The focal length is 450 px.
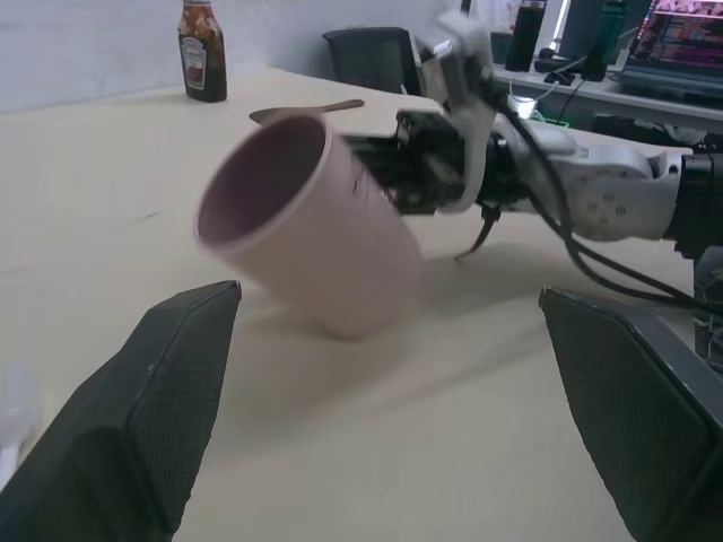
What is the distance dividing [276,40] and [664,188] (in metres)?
0.83

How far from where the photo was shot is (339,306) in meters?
0.23

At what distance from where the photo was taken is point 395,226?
0.771 ft

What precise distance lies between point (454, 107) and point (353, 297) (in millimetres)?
118

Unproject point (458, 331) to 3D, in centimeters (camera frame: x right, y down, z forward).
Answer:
(6.0, 3.6, 27.6)

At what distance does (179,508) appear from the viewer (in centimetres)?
6.9

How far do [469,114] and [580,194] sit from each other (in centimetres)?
9.8

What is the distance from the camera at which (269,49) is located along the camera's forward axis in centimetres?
89.2

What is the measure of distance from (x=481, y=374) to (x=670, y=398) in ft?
0.62

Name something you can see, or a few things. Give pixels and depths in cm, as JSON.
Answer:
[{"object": "mug", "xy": [304, 227], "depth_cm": 18.9}]

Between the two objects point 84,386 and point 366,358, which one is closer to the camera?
point 84,386

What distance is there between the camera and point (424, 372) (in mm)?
245

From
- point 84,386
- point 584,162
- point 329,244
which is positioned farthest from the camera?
point 584,162

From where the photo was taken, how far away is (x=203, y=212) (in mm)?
220

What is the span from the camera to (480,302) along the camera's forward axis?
30.2 cm

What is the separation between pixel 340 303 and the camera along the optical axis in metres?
0.23

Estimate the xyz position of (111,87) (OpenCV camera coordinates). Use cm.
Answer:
(-39.6, -29.4, 69.7)

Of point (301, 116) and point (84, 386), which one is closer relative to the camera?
point (84, 386)
